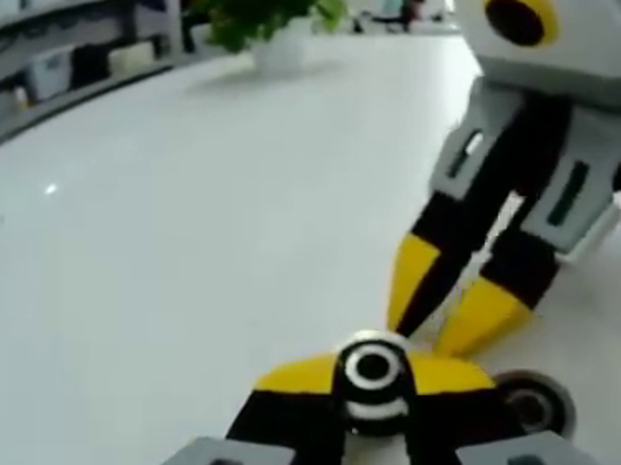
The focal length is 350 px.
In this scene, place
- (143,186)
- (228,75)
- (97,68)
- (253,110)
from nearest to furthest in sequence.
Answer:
(143,186) → (253,110) → (228,75) → (97,68)

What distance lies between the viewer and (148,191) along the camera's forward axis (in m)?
0.311

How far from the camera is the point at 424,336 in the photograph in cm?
15.6

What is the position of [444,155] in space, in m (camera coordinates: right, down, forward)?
(0.060, -0.035, 0.149)

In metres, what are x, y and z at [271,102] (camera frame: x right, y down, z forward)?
(-0.066, -0.205, 0.534)

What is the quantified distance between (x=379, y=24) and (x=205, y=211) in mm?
1990

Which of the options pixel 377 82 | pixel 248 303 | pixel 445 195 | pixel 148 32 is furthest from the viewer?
pixel 148 32

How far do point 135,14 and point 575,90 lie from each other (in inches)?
115.87

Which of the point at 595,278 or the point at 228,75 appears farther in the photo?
the point at 228,75

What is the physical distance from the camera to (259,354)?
160 mm

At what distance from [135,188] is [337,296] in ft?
0.805

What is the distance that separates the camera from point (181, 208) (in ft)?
0.918

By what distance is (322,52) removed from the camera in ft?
3.366

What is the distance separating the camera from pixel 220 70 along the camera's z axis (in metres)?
0.905

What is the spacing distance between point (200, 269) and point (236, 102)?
1.379 feet

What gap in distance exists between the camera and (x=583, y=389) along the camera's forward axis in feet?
0.363

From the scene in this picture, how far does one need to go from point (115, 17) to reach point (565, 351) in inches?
114.90

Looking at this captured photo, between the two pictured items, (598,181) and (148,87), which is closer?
(598,181)

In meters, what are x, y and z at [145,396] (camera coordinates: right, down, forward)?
(-0.080, 0.078, 0.142)

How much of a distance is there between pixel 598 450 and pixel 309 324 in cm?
14.8

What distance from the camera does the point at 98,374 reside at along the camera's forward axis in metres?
0.151

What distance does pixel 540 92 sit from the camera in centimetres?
11.6

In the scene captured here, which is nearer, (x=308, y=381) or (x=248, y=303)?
(x=308, y=381)
